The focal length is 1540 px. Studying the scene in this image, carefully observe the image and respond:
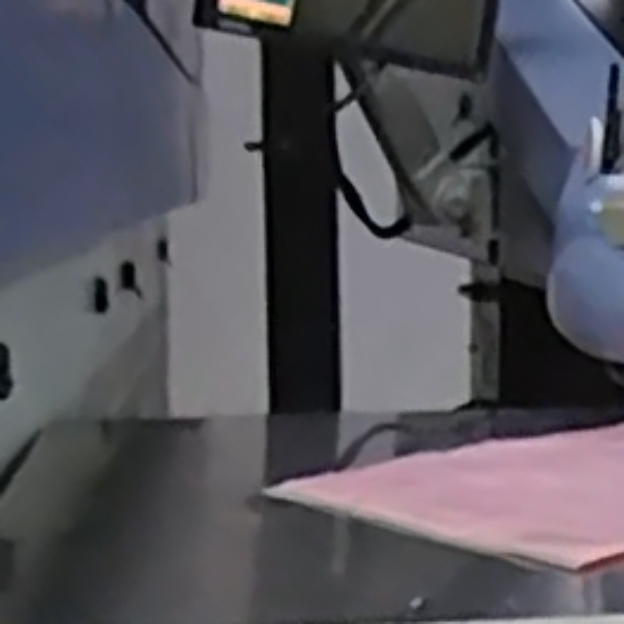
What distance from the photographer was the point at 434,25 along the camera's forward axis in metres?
1.534

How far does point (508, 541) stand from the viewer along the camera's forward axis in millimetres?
704

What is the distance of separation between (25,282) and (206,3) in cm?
32.2

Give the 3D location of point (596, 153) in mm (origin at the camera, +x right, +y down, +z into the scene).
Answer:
(238, -132, 1272)

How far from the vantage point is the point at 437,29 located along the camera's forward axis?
1538 millimetres

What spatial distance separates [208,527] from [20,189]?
1.054 feet

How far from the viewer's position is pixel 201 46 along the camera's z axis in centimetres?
189.5

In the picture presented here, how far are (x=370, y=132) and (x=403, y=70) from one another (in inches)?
3.74

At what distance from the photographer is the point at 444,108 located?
5.982ft

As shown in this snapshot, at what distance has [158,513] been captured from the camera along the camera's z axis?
1.226 meters

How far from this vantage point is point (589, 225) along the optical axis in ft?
4.130

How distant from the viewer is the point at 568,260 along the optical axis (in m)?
1.218

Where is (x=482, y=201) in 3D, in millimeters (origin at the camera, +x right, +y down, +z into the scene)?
(190, -124, 1705)

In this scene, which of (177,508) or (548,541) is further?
(177,508)

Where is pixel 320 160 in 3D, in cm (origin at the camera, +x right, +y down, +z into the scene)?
(1.2, -20.7, 210.2)

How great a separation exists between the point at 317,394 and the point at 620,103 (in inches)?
43.53

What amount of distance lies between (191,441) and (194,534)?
0.092 metres

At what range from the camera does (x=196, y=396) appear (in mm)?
2312

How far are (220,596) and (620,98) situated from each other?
538 millimetres
